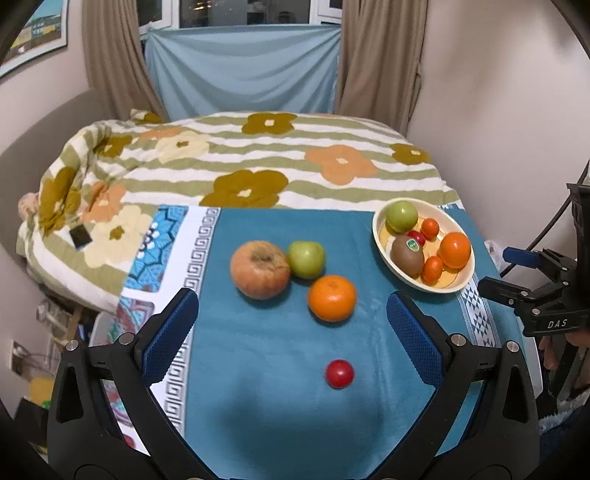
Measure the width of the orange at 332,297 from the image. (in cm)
5.8

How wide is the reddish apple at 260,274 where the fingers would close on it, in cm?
6.8

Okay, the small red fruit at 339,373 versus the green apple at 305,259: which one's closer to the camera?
small red fruit

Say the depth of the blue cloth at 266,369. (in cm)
22.0

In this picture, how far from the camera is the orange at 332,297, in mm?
243

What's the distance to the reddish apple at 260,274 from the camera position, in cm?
24.2

